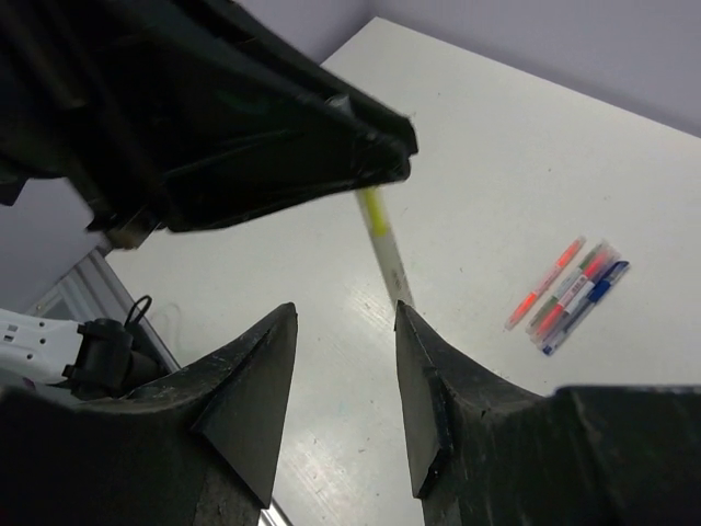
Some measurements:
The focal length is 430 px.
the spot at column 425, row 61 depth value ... 30.2 inches.
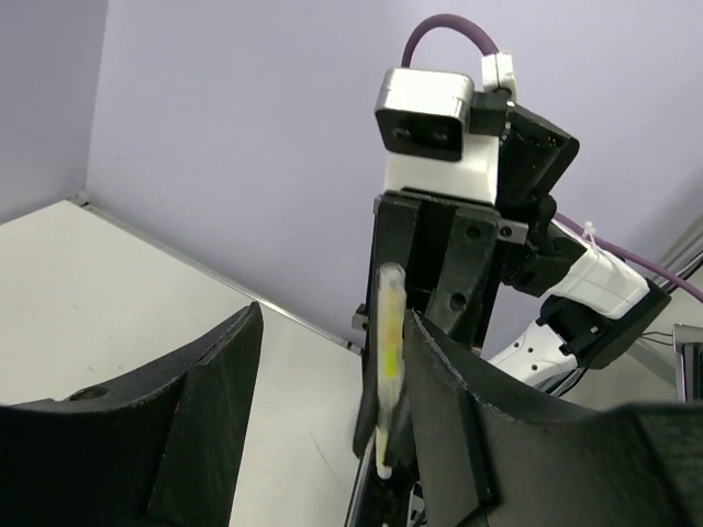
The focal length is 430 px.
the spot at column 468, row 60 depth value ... 25.3 inches.
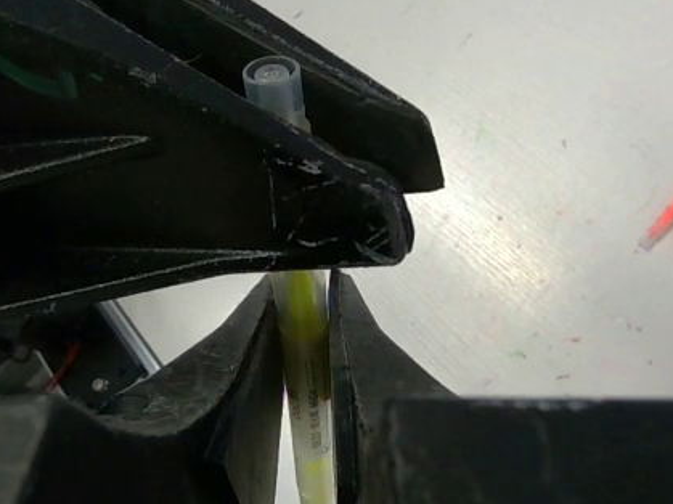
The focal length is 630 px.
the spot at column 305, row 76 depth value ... 3.5 inches.
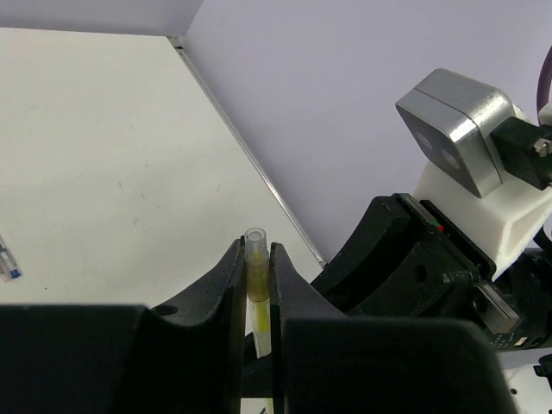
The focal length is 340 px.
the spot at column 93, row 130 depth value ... 20.9 inches.
